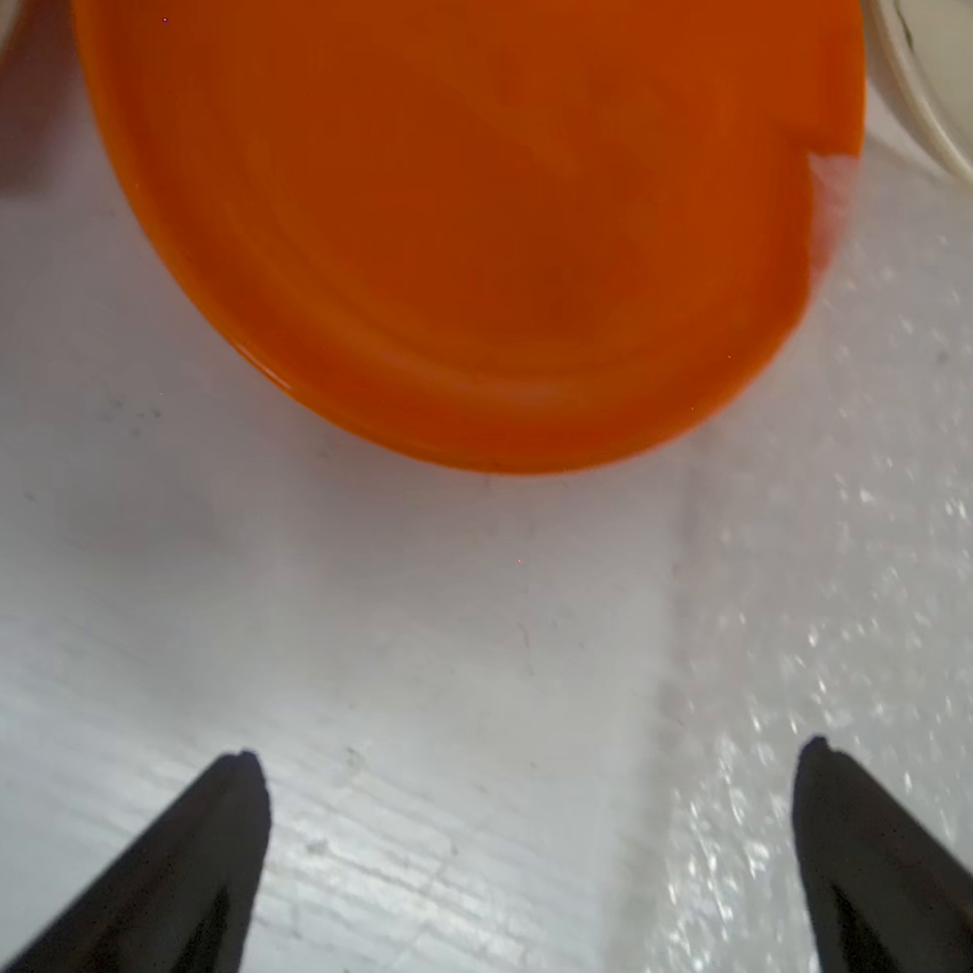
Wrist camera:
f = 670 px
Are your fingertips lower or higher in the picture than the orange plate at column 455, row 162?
The fingertips are lower in the picture.

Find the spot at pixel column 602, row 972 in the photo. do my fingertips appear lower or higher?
The fingertips are higher in the photo.

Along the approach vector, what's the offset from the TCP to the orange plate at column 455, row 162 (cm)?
The orange plate at column 455, row 162 is 8.1 cm ahead.

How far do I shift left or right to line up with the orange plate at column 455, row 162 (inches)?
Something like 0.6 in to the left.

